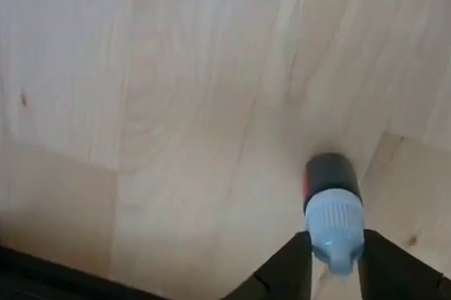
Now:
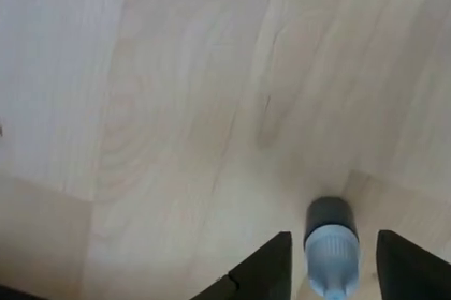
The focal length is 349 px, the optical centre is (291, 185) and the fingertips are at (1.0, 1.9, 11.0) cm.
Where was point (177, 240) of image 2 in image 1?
[203, 209]
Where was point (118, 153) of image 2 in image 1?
[141, 121]
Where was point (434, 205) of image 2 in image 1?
out of view
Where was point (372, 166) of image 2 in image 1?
[405, 128]
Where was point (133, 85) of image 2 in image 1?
[153, 45]
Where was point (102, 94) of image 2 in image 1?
[122, 58]
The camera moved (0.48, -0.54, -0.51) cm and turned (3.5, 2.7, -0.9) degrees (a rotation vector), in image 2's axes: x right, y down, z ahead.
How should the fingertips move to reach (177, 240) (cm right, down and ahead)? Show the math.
Match in image 1: (203, 209)
Lens distortion: small
Without the rotation = (203, 209) rotated by (-3.5, -2.7, 0.9) degrees = (184, 229)
Parallax in y = 229 − 240 = -11 px
Pixels from centre = 229 − 185 = 44 px
Depth = (focal length × move down − pixels from centre × move ahead) ÷ parallax = (349 × (-0.54) − 44 × (-0.51)) ÷ (-11) = (-188.46 − (-22.44)) ÷ (-11) = -166.02 ÷ (-11) = 15.1 cm
Right of the camera = (x − centre x) × depth ÷ focal length = (177 − 291) × 15.1 ÷ 349 = -4.9 cm
Down from the camera = (y − centre y) × depth ÷ focal length = (240 − 185) × 15.1 ÷ 349 = 2.4 cm
Offset = (right, down, depth) − fingertips = (-4.9, 2.4, 15.1) − (1.0, 1.9, 11.0) = (-5.9, 0.5, 4.1) cm
Between the fingers? no
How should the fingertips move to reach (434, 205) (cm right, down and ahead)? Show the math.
Match in image 1: out of view, so can't triangulate
Depth ≈ 13.3 cm
Right of the camera = (x − centre x) × depth ÷ focal length = (434 − 291) × 13.3 ÷ 349 = 5.4 cm
Down from the camera = (y − centre y) × depth ÷ focal length = (205 − 185) × 13.3 ÷ 349 = 0.8 cm
Offset = (right, down, depth) − fingertips = (5.4, 0.8, 13.3) − (1.0, 1.9, 11.0) = (4.4, -1.1, 2.3) cm
Between the fingers? no
